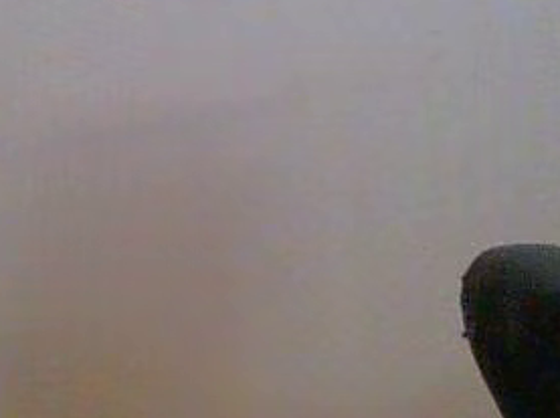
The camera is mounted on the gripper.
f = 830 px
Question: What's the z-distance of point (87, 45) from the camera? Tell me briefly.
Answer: Its depth is about 44.1cm.

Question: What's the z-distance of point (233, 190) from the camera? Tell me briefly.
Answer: Its depth is about 50.2cm.

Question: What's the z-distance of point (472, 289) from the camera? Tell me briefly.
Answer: Its depth is about 10.7cm.

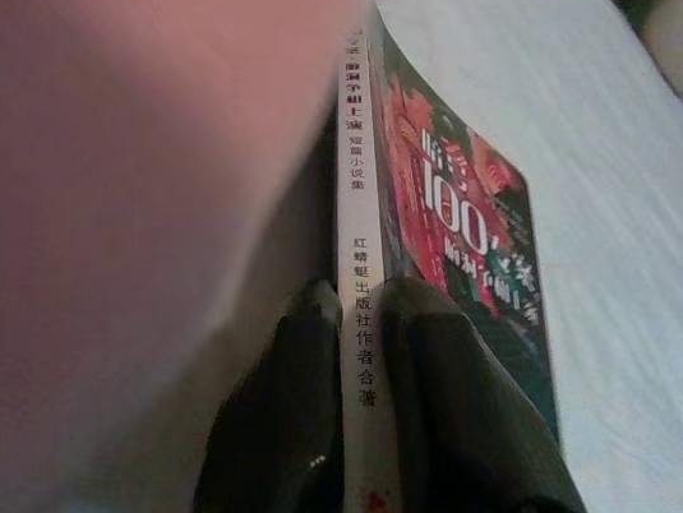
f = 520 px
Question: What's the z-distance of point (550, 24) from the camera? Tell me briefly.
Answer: Its depth is about 47.8cm.

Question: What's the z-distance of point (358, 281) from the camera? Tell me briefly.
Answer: Its depth is about 10.0cm.

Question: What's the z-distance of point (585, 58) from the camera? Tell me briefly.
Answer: Its depth is about 51.6cm.

